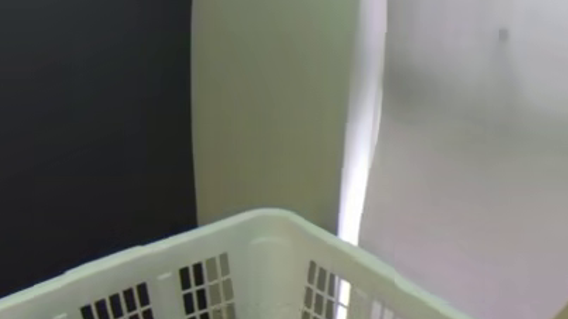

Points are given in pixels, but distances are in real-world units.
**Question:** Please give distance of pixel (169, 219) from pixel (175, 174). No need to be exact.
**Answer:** 12 cm

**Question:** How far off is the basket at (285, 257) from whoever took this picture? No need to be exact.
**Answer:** 70 cm

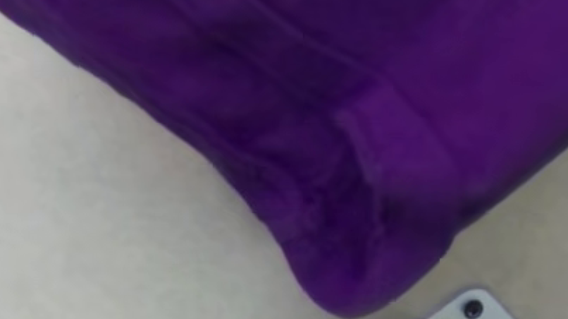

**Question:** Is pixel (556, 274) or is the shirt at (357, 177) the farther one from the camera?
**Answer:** Pixel (556, 274)

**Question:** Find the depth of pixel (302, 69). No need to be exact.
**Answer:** 13 cm

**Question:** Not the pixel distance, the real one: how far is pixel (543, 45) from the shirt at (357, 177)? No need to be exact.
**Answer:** 6 cm

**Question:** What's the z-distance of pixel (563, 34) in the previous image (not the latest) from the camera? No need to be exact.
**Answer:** 51 cm

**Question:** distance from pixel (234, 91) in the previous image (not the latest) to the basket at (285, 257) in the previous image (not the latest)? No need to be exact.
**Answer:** 48 cm

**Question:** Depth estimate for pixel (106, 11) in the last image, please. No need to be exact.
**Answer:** 12 cm

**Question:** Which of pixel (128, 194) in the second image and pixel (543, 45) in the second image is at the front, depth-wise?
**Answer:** Pixel (543, 45) in the second image

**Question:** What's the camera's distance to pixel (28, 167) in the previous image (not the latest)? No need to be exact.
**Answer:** 104 cm

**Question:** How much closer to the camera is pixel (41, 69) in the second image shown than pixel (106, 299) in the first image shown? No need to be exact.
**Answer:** 45 cm

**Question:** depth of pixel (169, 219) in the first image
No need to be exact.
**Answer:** 130 cm

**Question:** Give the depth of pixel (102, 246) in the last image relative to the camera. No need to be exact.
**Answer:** 15 cm

